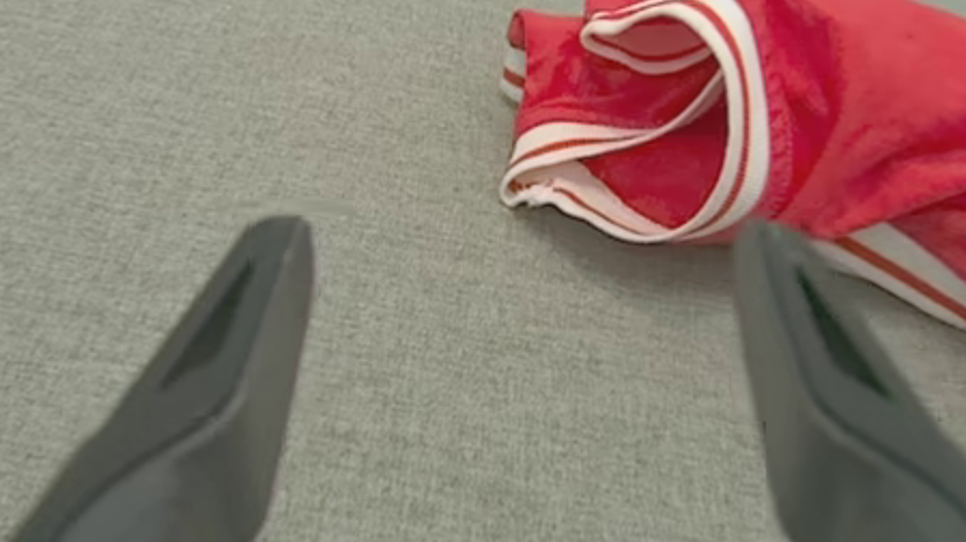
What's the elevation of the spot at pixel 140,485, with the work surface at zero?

about 11.2 cm

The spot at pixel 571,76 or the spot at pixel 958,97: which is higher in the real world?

the spot at pixel 958,97

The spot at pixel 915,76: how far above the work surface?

about 6.0 cm

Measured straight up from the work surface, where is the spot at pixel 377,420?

about 0.0 cm

